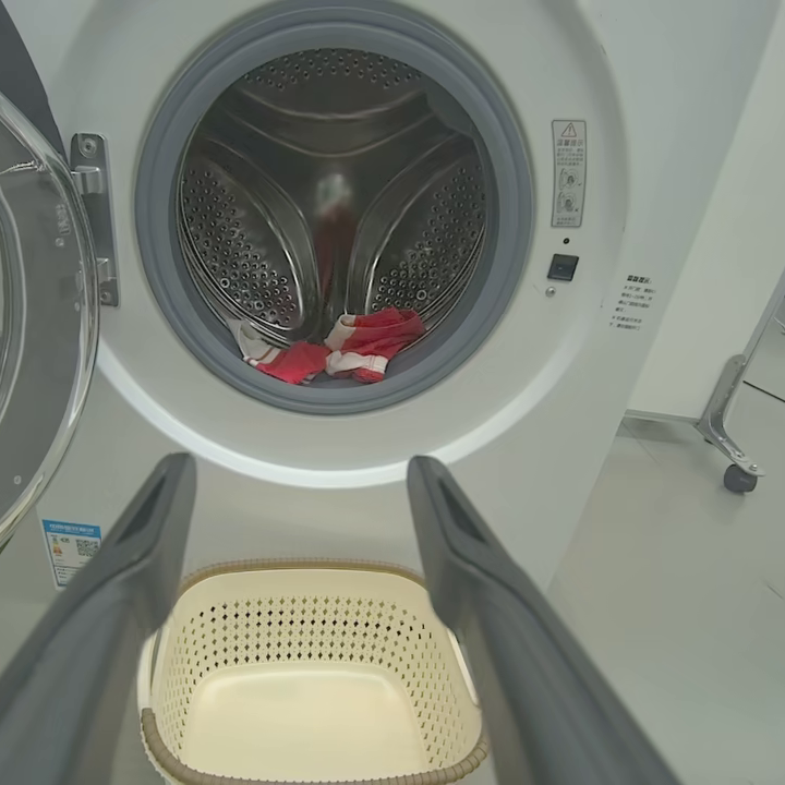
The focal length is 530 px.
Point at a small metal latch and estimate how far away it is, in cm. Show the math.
Location: (95, 176)
Edges: (84, 133), (110, 305)
Span in pixels = √((110 - 84)² + (305 - 133)²) = 174 px
Physical span ≈ 13.8 cm
Distance = focal length × physical span / span in pixels = 530 × 13.8 / 174 = 42.0 cm
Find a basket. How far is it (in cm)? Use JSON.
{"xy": [303, 685], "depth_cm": 58.4}
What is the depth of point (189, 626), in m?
0.528
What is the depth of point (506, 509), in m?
0.546
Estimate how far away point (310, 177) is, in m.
0.707
